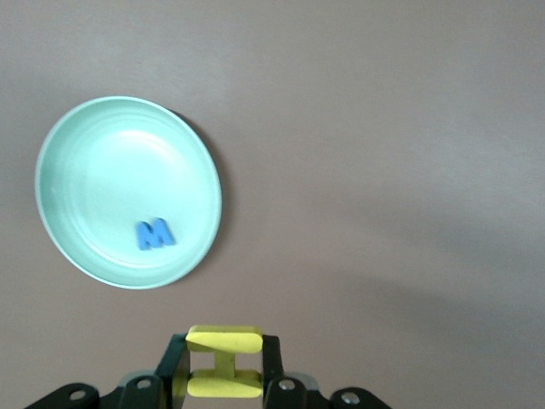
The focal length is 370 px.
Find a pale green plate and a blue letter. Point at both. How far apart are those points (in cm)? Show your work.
Pale green plate: pixel (124, 165), depth: about 38.8 cm
Blue letter: pixel (155, 235), depth: about 39.3 cm
Offset across the image: about 8.2 cm
Depth offset = 39.3 - 38.8 = 0.5 cm
Distance = sqrt(offset across the image^2 + depth offset^2) = sqrt(8.2^2 + 0.5^2) = 8.2 cm
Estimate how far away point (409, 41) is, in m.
0.329
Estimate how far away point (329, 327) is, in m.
0.404
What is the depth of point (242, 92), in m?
0.358
